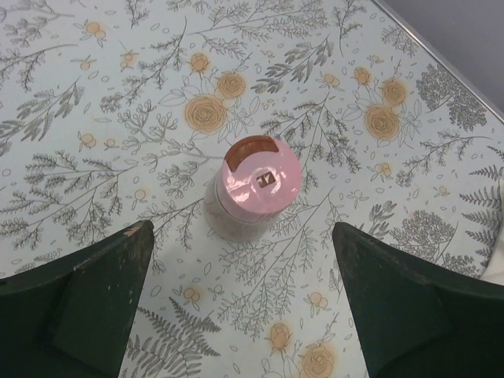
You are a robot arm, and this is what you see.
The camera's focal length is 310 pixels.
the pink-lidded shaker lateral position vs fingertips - 0.7 cm to the right
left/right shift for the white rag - 23.7 cm to the right
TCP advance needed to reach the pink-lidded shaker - 3.2 cm
